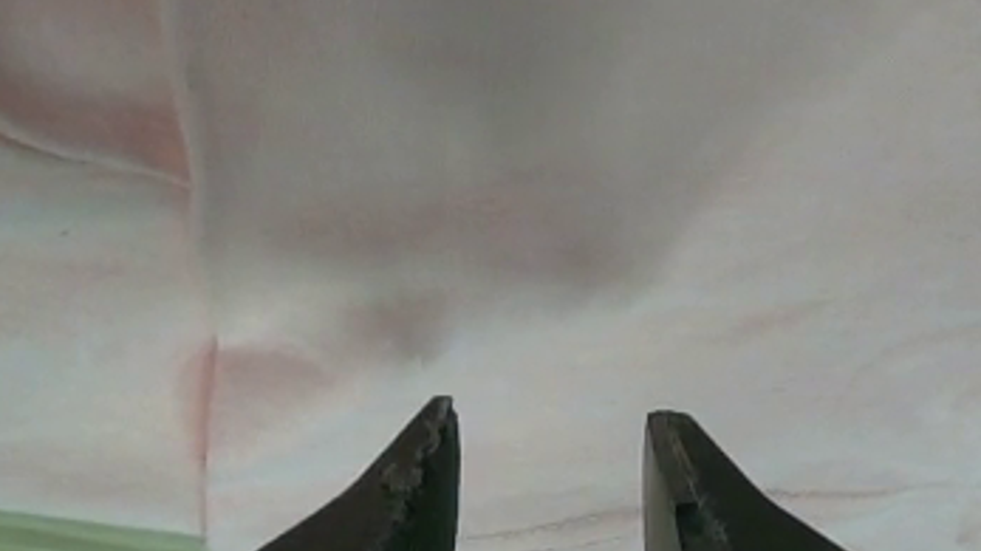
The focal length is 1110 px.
### What side-to-side motion aligns the claw with the cloth at pixel (244, 29)? Give it in centimeters. Roughly is fine.
3 to the left

### what is distance of the cloth at pixel (244, 29) to the camera
Give it in centimeters. Roughly is fine. Just the number.
12

